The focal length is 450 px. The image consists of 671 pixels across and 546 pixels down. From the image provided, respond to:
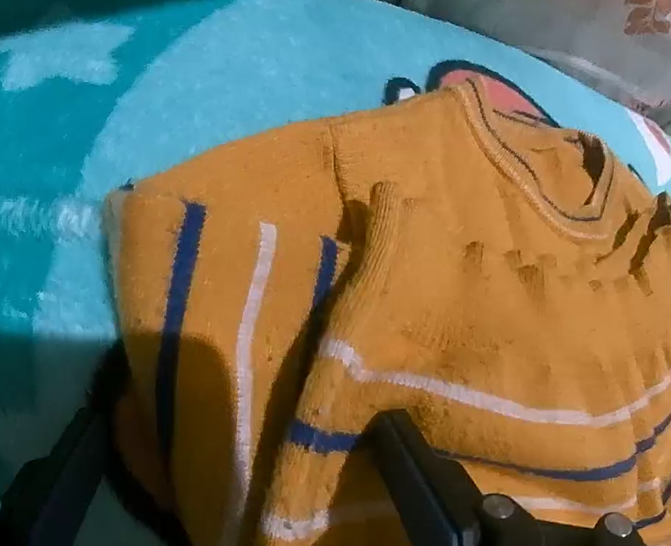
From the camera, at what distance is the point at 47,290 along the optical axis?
0.109m

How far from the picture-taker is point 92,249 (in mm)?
119

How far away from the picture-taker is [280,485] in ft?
0.305

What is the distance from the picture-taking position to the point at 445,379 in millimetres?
120

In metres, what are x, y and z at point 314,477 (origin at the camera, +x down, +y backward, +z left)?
(0.047, -0.097, 0.003)

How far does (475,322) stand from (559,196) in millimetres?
137

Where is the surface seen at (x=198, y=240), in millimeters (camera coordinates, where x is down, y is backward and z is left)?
(-8, -108, 34)

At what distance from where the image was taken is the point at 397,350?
0.393ft

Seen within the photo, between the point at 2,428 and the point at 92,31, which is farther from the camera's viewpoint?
the point at 92,31

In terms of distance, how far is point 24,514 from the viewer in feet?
0.187

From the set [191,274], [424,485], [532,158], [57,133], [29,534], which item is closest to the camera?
[29,534]

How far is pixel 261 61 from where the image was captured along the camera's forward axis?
176mm

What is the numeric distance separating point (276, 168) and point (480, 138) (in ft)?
0.367

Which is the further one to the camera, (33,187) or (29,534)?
(33,187)

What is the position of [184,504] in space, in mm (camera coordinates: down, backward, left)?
(59, -98, 36)

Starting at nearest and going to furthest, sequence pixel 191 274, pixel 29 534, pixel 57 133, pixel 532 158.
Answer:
1. pixel 29 534
2. pixel 191 274
3. pixel 57 133
4. pixel 532 158

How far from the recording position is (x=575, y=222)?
220 mm

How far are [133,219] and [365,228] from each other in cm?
6.8

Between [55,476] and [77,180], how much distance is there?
0.095 m

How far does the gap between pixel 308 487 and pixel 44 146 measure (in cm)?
13.3

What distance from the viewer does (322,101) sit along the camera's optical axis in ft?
0.594

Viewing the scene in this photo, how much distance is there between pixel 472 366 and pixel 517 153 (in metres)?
0.130

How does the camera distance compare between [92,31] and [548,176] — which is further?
[548,176]
